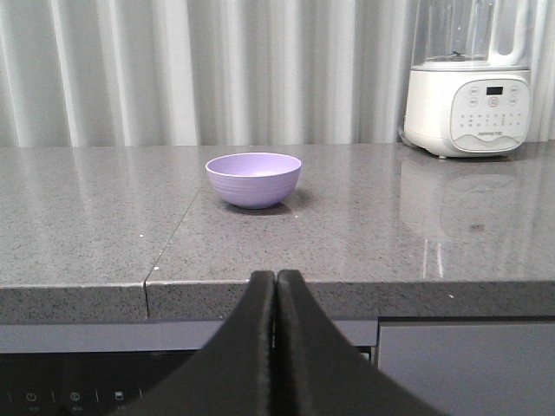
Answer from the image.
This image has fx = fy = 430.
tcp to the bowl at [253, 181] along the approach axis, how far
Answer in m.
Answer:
0.409
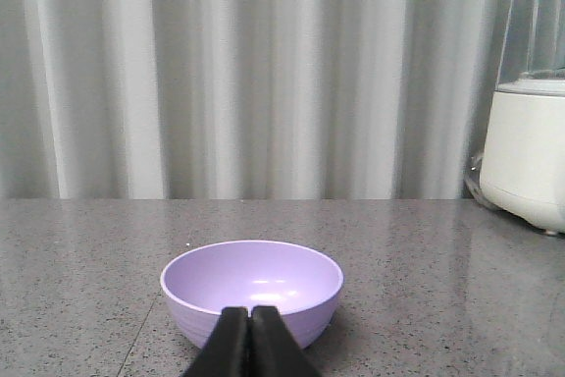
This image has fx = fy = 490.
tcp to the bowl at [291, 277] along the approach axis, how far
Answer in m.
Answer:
0.261
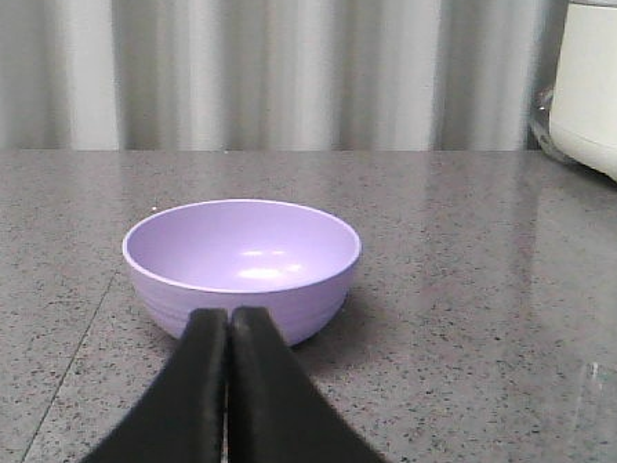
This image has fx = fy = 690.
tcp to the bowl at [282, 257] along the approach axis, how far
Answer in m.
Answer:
0.288
